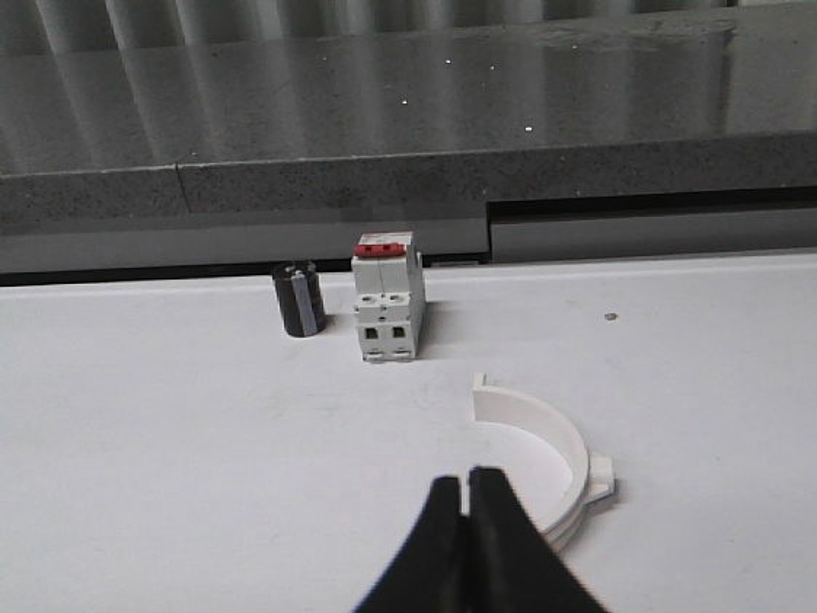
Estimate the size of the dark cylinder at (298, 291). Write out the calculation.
True size: about 5.2 cm
Edge pixels: (292, 262), (308, 336)
Size in the image = sqrt((308 - 292)^2 + (336 - 262)^2) = 76 px
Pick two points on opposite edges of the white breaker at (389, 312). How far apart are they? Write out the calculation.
True size: about 8.3 cm
Edge pixels: (387, 233), (391, 359)
Size in the image = sqrt((391 - 387)^2 + (359 - 233)^2) = 126 px
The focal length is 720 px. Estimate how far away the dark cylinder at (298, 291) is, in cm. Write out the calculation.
Depth = focal length * true size / size in the image = 720 * 5.2 / 76 = 49.3 cm
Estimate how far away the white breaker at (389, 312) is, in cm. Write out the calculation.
Depth = focal length * true size / size in the image = 720 * 8.3 / 126 = 47.4 cm
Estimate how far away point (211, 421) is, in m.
0.427
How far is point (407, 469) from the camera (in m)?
0.378
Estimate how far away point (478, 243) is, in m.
0.574
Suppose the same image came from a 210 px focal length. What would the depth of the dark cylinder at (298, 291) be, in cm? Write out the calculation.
Depth = focal length * true size / size in the image = 210 * 5.2 / 76 = 14.4 cm
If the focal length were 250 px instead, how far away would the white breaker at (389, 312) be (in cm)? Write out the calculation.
Depth = focal length * true size / size in the image = 250 * 8.3 / 126 = 16.5 cm
